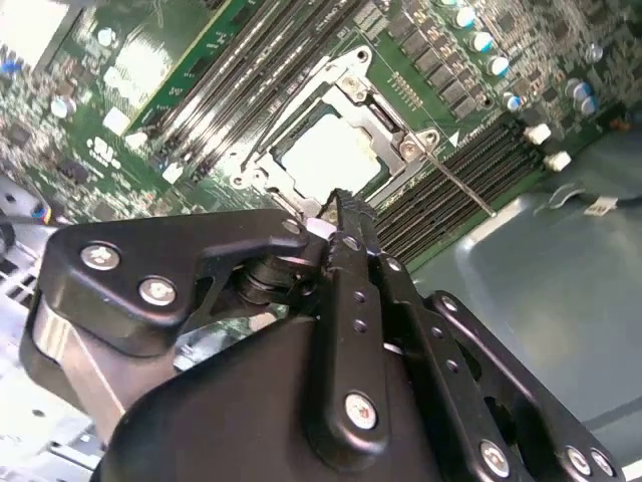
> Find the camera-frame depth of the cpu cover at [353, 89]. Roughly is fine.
approximately 20 centimeters
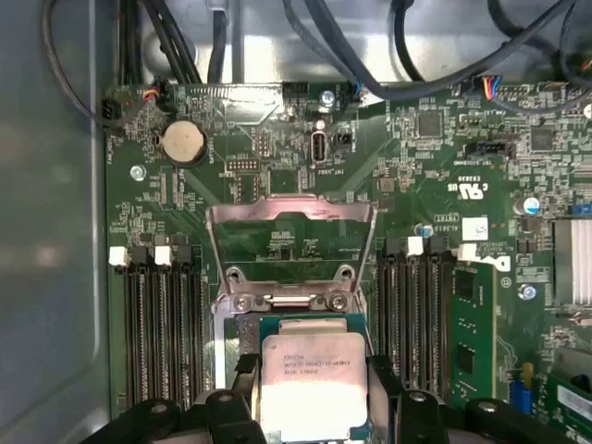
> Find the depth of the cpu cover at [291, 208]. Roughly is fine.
approximately 19 centimeters
